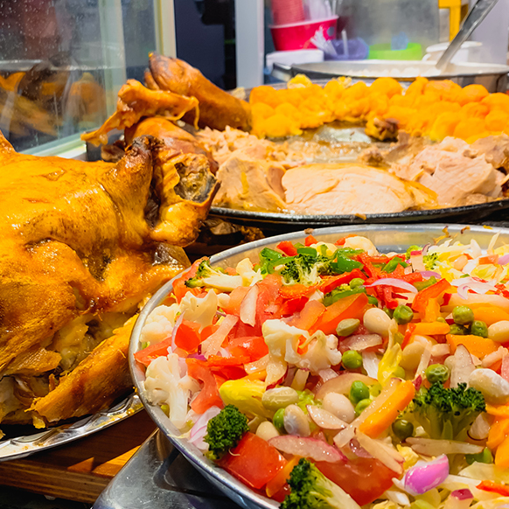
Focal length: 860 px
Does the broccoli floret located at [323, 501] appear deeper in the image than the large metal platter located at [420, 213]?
no
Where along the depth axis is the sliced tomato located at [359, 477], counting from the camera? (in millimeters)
approximately 518 millimeters
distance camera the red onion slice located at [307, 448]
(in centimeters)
approximately 53.3 centimeters
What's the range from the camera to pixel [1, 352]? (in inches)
approximately 26.7 inches
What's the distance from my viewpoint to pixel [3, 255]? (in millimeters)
approximately 687 millimeters
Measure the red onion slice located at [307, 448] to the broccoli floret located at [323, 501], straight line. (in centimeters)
approximately 4.2 centimeters
